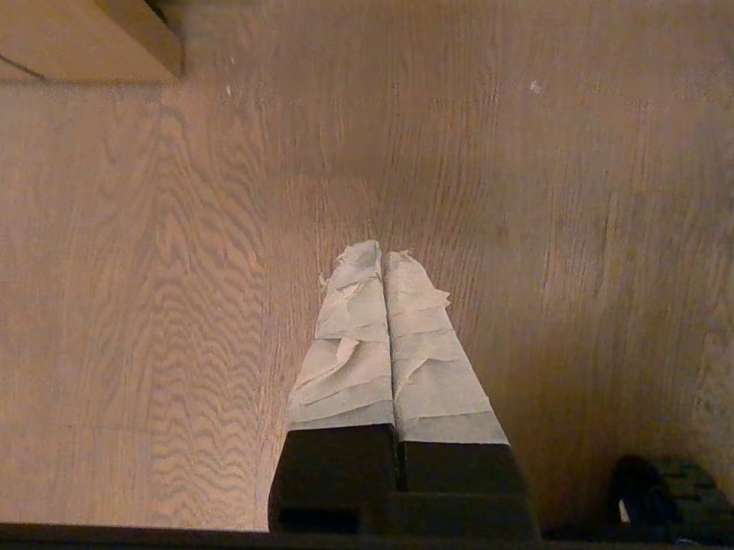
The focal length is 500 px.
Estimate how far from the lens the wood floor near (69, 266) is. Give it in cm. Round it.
56

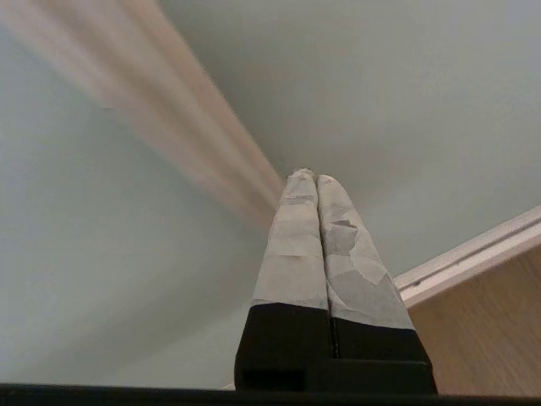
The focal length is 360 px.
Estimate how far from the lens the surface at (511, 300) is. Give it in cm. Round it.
70

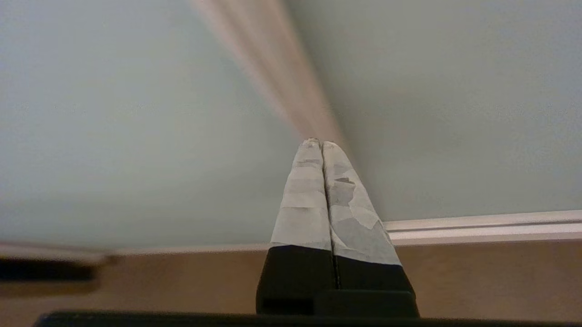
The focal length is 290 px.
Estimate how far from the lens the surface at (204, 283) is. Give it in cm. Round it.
87

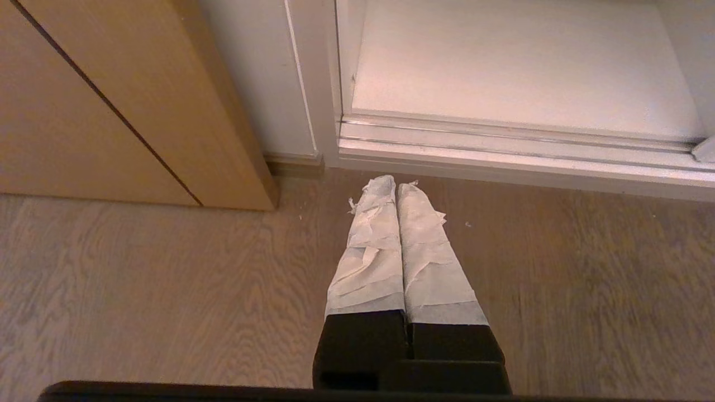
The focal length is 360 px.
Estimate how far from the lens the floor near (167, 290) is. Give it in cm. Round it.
69

